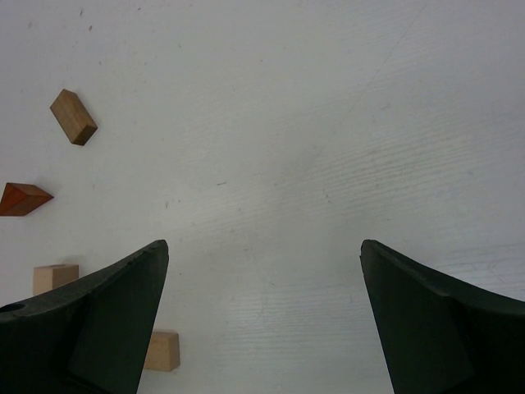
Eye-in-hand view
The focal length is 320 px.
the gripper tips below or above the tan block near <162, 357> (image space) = above
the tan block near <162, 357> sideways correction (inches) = left: 3.7
